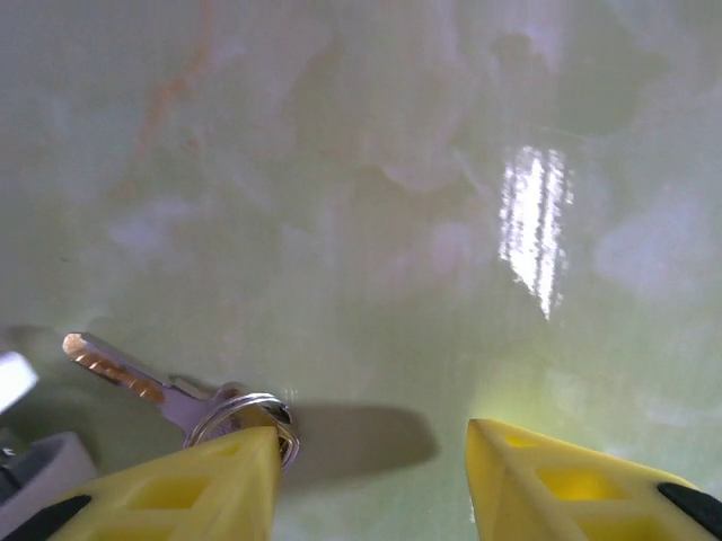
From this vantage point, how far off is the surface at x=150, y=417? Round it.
About 4 in

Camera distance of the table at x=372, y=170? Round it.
About 3 in

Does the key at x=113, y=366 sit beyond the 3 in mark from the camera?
Yes

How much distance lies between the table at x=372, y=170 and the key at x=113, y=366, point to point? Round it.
About 3 in

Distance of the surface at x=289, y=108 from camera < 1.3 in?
No

